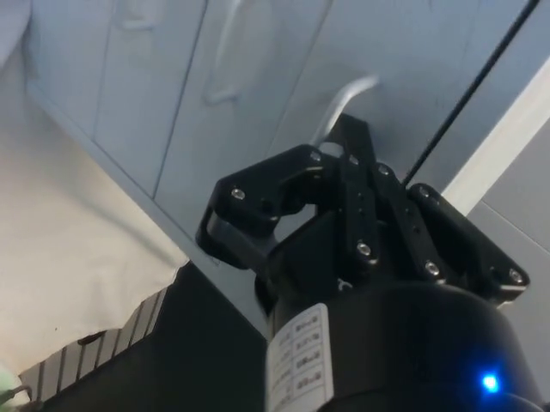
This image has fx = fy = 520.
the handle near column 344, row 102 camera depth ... 0.235 m
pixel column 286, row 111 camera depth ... 0.285 m
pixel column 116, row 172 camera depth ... 0.423 m
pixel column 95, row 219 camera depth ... 0.676 m
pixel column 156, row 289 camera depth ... 0.980 m
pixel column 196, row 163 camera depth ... 0.353 m
